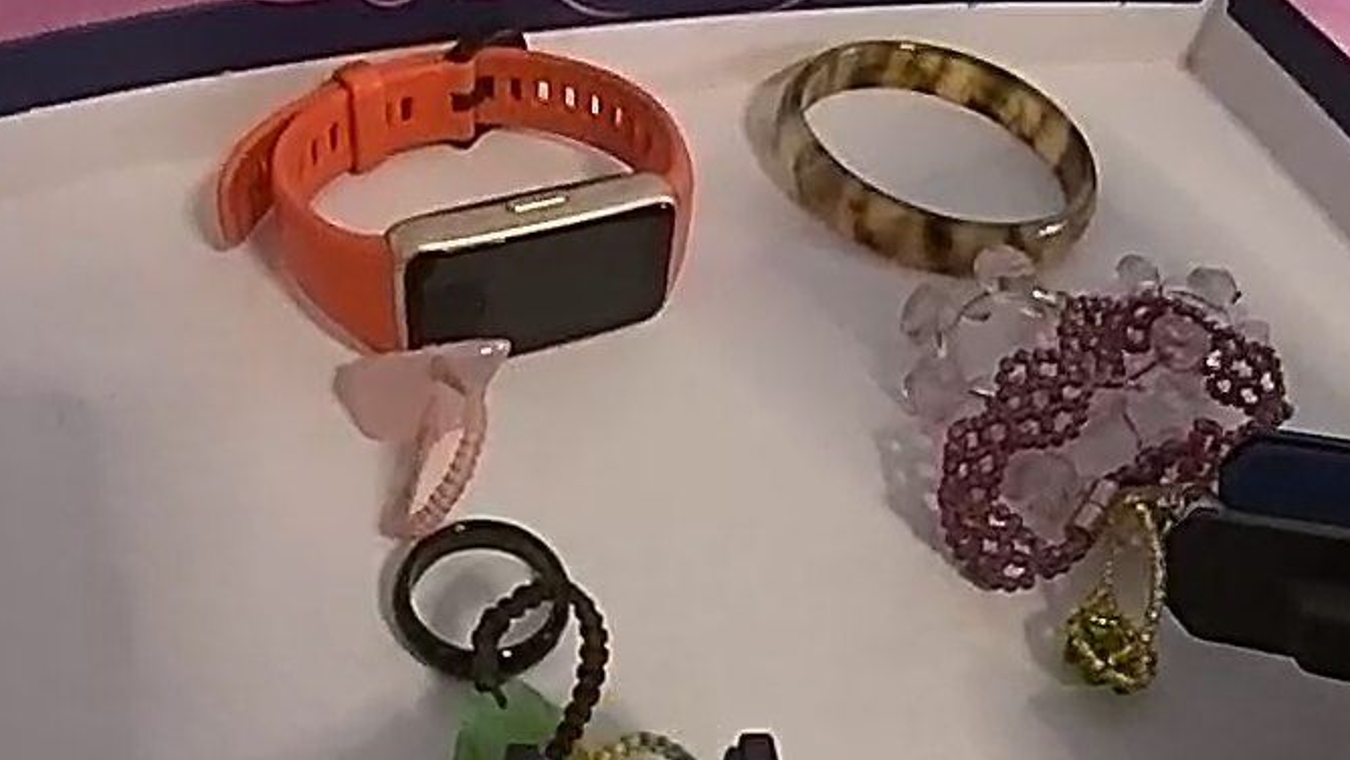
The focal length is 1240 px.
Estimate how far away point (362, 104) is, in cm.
19.6
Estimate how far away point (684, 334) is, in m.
0.191
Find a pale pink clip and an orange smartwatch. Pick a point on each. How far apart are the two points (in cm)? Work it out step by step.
Pale pink clip: at (423, 395), depth ≈ 16.8 cm
Orange smartwatch: at (581, 257), depth ≈ 17.4 cm
Gap across the image ≈ 2.9 cm
Depth gap = 17.4 - 16.8 = 0.6 cm
Total distance = √(gap across the image² + depth gap²) = √(2.9² + 0.6²) = 3.0 cm
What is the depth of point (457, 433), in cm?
16.9
